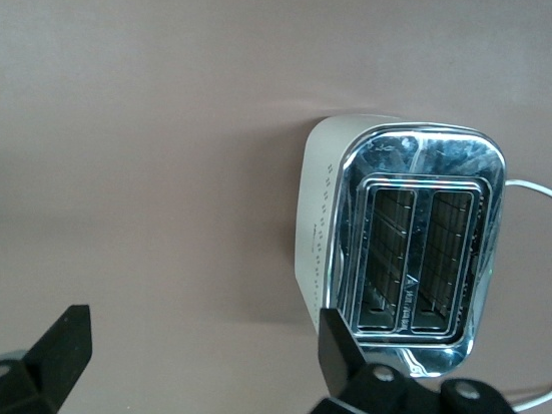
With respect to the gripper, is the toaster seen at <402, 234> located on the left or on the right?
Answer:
Right, that's it.
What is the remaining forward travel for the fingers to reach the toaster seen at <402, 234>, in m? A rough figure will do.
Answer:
About 0.19m.
